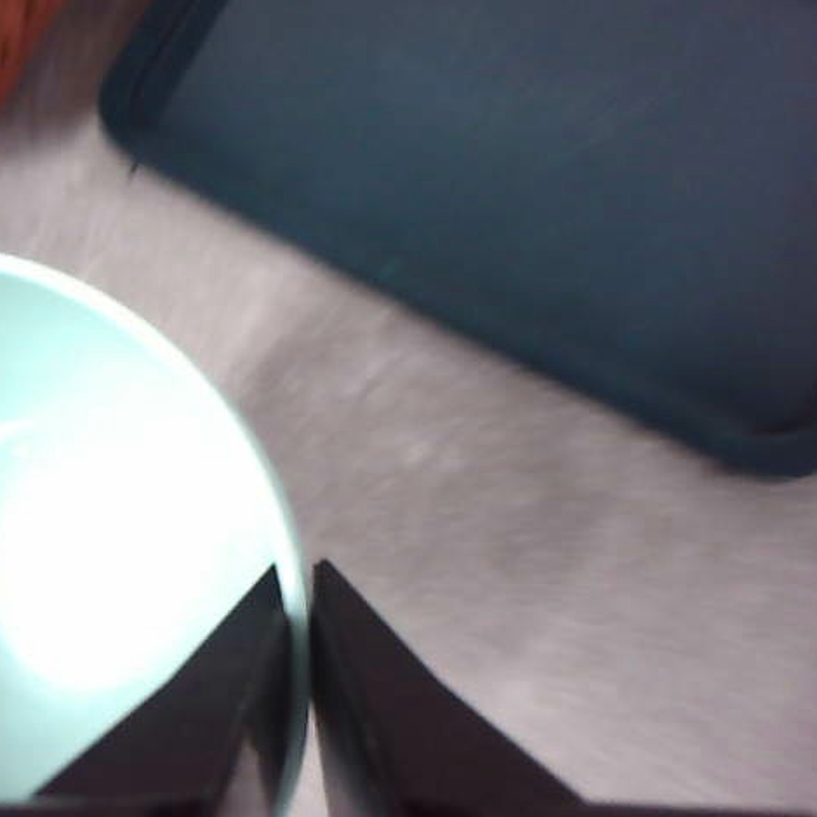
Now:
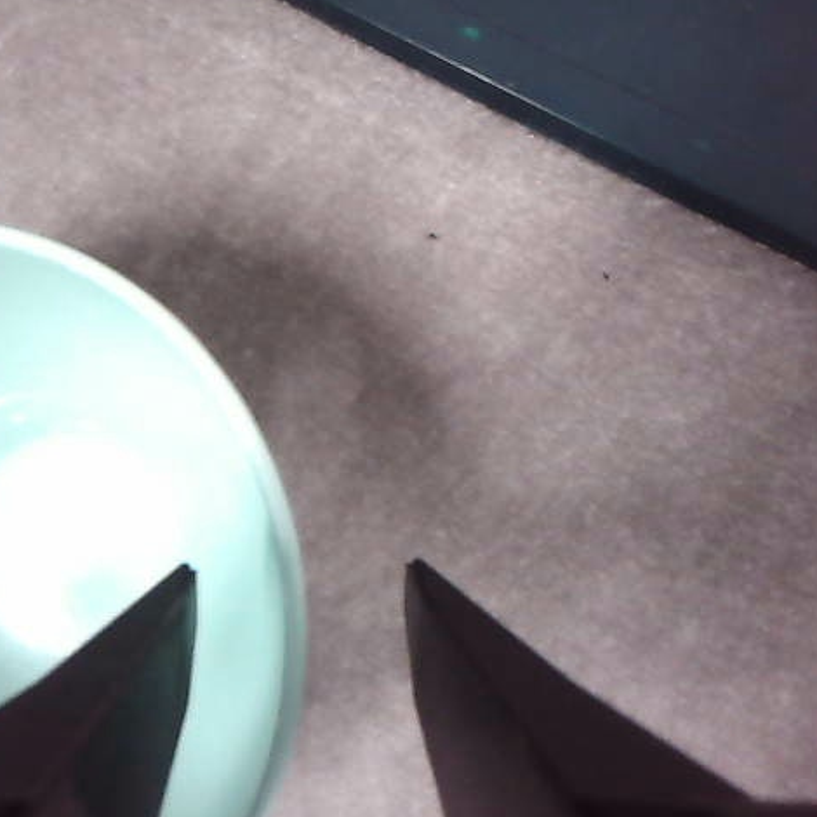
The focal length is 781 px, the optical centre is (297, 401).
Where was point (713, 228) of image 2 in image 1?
[541, 384]
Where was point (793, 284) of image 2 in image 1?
[591, 419]
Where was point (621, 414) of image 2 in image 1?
[488, 500]
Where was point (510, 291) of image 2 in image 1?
[418, 421]
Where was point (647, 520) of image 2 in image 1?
[505, 569]
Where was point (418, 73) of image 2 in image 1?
[361, 287]
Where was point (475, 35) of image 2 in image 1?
[394, 267]
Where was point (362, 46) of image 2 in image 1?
[327, 269]
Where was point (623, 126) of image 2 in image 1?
[482, 323]
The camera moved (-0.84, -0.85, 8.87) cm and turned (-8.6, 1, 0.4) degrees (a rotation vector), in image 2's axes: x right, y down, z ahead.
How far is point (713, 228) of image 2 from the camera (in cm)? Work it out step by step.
Same point in image 1: (541, 384)
Lens distortion: small
Corrected for the turn = (541, 384) rotated by (8.6, -1, -0.4) degrees = (529, 264)
Disparity in x = 529 - 713 = -184 px
Pixels from centre = 529 - 297 = 232 px
Depth = (focal length * move right - pixels from centre * move ahead) / disparity = (781 * (-0.84) - 232 * 8.87) / (-184) = (-656.04 - 2057.84) / (-184) = -2713.88 / (-184) = 14.7 cm
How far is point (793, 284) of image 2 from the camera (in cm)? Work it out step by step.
Same point in image 1: (591, 419)
Lens distortion: small
Corrected for the turn = (591, 419) rotated by (8.6, -1, -0.4) degrees = (578, 299)
Disparity in x = 578 - 793 = -215 px
Pixels from centre = 578 - 297 = 281 px
Depth = (focal length * move right - pixels from centre * move ahead) / disparity = (781 * (-0.84) - 281 * 8.87) / (-215) = (-656.04 - 2492.47) / (-215) = -3148.51 / (-215) = 14.6 cm
